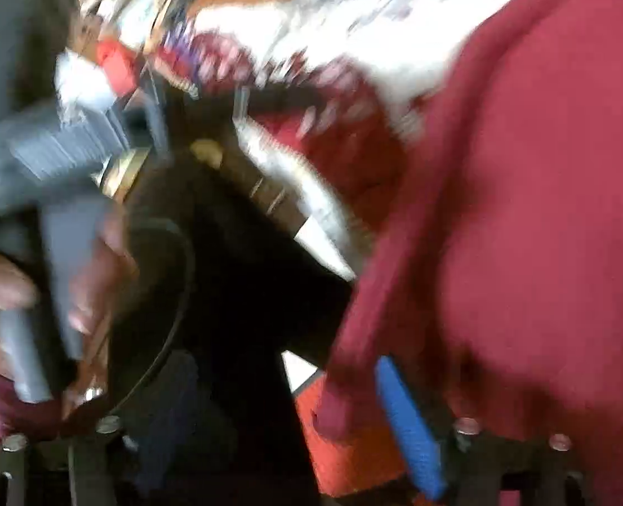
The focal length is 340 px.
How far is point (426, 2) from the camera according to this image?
20.6 cm

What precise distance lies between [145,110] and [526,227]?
14.6 cm

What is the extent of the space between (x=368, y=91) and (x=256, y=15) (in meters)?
0.265

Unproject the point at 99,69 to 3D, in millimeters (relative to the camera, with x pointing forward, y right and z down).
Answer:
(1287, -1030, -935)

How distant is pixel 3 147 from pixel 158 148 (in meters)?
0.055

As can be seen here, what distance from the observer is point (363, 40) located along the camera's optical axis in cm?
22.5

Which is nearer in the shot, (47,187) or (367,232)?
(47,187)

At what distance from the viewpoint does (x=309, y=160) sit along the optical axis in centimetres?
26.7

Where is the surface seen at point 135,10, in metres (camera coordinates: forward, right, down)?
(0.996, -0.691, -1.008)

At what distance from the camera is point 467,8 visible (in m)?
0.182

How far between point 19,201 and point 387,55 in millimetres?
235

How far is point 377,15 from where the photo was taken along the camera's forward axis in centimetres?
23.0

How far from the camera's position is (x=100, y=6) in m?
0.947

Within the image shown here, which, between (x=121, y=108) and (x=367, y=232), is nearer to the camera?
(x=121, y=108)

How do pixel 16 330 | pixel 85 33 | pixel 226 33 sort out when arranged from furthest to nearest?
1. pixel 85 33
2. pixel 226 33
3. pixel 16 330

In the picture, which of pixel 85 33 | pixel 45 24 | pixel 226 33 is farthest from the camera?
pixel 85 33

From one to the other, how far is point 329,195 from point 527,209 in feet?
0.521

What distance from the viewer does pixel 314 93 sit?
12.5 cm

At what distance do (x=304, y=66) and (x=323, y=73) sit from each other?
0.088 metres

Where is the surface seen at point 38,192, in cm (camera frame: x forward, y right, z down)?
(9.0, -9.4, -2.2)

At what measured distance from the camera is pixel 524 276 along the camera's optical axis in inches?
4.60

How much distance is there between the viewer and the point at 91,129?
0.083 meters

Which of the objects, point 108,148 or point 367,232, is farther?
point 367,232
